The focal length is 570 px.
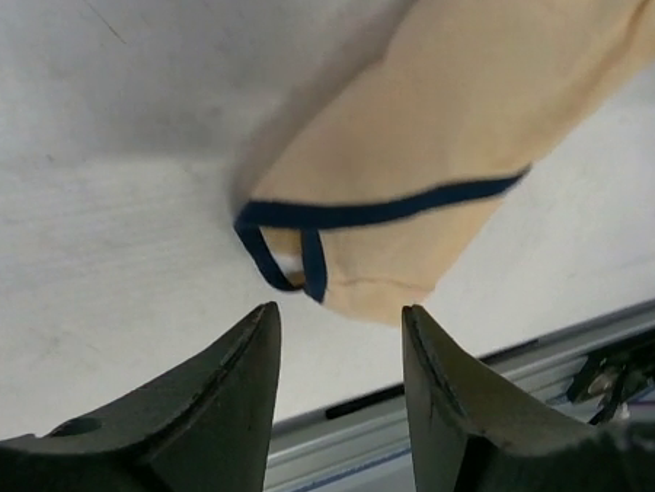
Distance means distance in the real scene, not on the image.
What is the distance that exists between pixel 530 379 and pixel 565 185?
19.5cm

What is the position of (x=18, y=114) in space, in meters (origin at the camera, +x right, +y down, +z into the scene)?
(-0.078, -0.033, 0.149)

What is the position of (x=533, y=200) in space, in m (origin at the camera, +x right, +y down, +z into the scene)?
(0.093, -0.021, 0.254)

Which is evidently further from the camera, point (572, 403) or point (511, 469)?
point (572, 403)

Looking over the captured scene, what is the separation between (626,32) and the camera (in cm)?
18.3

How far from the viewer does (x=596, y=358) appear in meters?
0.412

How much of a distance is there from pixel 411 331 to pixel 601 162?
17.7 cm

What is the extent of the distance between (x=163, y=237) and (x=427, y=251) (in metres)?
0.102

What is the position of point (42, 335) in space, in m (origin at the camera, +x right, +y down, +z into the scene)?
(-0.099, 0.031, 0.204)

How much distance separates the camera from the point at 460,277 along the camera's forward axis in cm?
27.6

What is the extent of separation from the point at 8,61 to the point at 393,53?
103mm

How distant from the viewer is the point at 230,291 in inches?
8.79

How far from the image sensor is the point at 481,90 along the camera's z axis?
0.611 ft

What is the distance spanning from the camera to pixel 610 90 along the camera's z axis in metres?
0.201

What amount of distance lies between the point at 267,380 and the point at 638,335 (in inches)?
14.66

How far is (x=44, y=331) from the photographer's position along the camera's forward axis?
203 mm

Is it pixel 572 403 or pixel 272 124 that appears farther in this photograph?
pixel 572 403

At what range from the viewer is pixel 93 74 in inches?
5.85

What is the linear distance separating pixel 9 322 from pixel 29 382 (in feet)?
0.113

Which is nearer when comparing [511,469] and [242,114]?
[511,469]

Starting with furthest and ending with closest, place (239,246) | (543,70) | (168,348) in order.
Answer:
(168,348) > (239,246) > (543,70)

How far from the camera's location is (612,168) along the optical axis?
0.259m

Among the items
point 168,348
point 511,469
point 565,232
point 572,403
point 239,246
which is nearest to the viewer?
point 511,469
